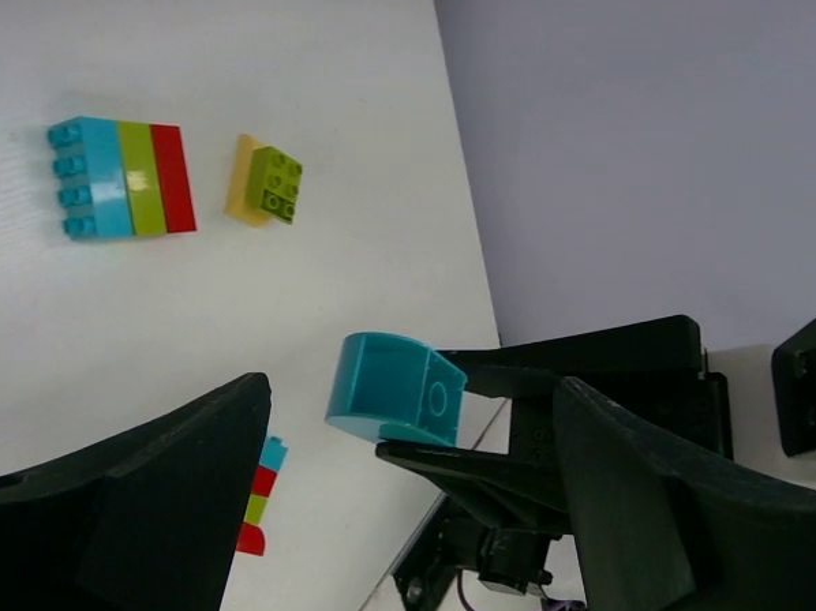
Along the approach direction, how far is the small teal brick at pixel (88,167) past the fingertips (meters)? Round it.
0.16 m
Is the small teal brick at pixel (88,167) rightward of where the gripper currently is? Answer yes or no.
no
